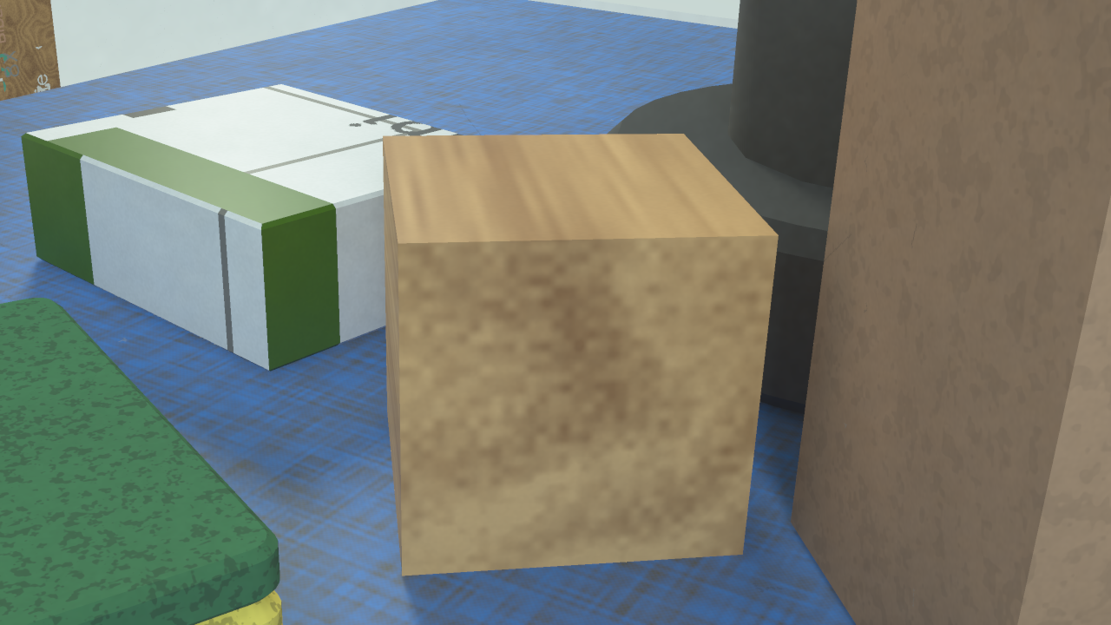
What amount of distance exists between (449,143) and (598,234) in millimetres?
46

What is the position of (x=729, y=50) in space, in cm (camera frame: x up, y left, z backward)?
(10.7, -7.1, -52.6)

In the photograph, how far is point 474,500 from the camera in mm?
178

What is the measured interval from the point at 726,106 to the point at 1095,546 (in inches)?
7.09

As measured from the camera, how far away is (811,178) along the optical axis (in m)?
0.242

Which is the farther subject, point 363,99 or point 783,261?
point 363,99

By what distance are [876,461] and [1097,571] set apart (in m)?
0.037

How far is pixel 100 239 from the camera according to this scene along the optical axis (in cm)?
26.5

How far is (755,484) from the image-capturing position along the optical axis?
208 mm

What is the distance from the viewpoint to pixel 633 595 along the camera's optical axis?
0.179 m

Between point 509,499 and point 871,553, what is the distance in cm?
4.9

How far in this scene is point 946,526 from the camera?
147 millimetres

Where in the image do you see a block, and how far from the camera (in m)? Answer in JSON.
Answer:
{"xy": [569, 350], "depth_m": 0.171}

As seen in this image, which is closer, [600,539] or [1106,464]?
[1106,464]

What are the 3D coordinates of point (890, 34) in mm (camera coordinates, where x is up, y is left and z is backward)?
(34, -41, -156)

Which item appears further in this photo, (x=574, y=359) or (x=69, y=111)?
(x=69, y=111)

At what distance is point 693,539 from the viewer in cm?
18.7

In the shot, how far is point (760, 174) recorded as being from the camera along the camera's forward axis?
9.69 inches
